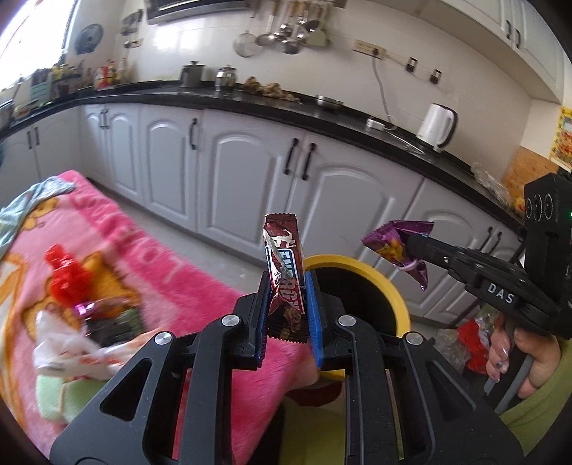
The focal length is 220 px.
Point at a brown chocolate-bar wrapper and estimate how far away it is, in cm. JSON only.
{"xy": [286, 322], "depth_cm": 10.6}
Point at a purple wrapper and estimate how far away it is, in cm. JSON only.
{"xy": [388, 241], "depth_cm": 16.7}
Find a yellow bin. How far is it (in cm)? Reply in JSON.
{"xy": [368, 296], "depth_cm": 46.7}
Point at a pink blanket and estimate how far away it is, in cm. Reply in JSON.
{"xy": [179, 297], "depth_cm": 26.3}
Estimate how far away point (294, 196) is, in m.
0.764
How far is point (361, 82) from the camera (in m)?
0.915
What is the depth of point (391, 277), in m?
0.810
